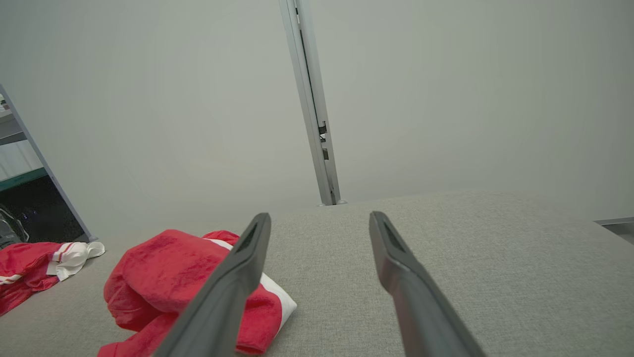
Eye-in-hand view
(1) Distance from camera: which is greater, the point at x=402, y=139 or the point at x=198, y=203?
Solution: point at x=198, y=203
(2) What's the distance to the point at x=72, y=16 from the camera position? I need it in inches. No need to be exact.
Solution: 27
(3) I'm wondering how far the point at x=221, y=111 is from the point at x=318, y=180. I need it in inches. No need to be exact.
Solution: 14
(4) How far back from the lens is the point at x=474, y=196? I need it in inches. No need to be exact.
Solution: 18
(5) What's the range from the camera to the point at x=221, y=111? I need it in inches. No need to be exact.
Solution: 29
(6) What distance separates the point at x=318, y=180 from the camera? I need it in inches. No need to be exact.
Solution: 31
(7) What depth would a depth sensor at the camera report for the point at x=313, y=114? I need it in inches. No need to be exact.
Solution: 29
